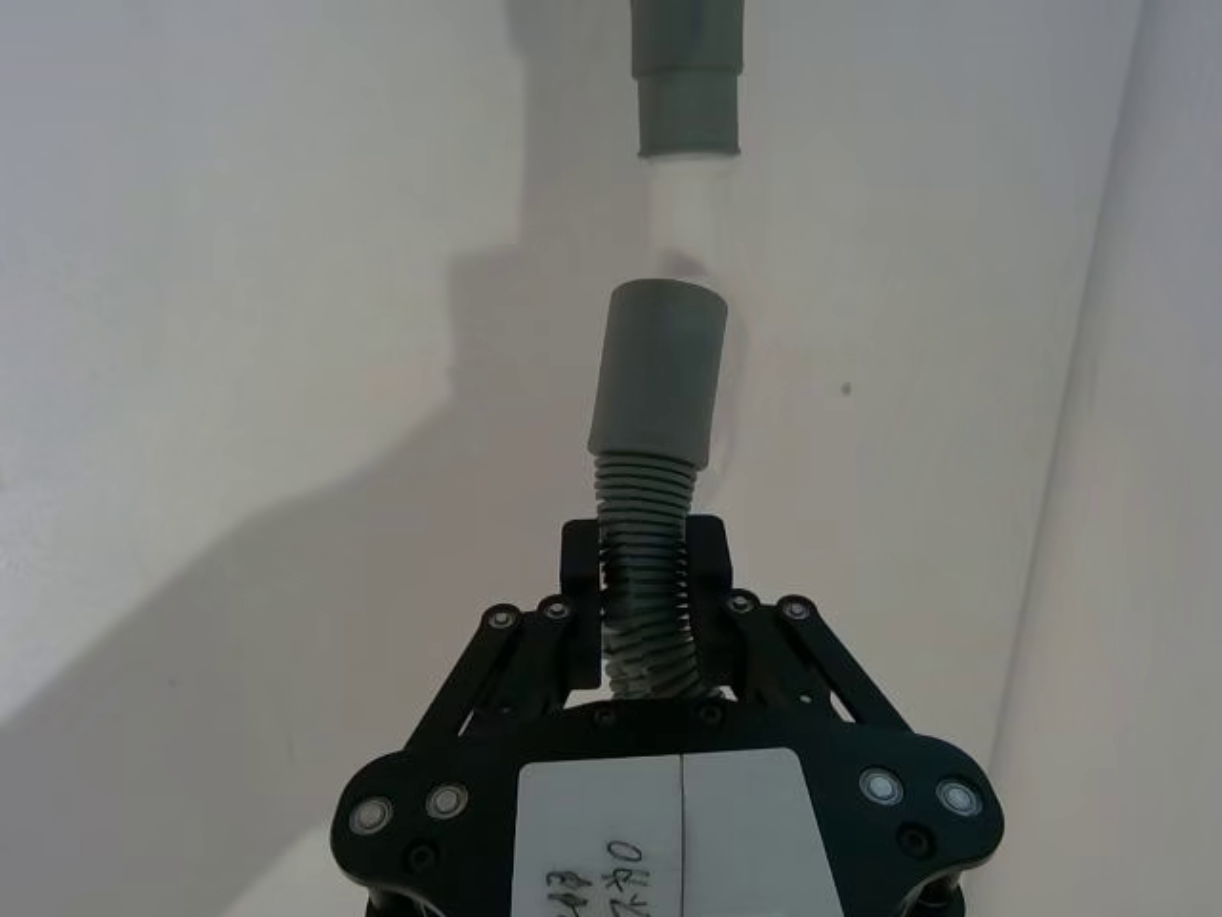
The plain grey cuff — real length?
4 cm.

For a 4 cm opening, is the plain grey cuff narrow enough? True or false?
True.

